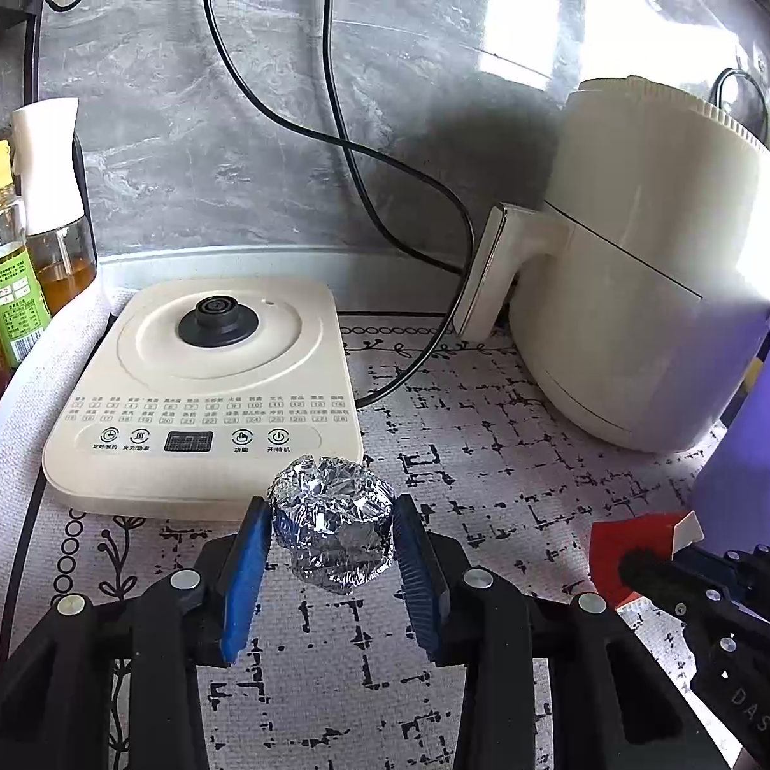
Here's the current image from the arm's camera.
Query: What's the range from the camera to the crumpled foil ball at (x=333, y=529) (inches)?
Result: around 4 inches
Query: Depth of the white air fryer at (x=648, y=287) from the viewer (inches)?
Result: around 7 inches
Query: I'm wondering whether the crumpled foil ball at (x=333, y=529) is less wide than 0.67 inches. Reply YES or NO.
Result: NO
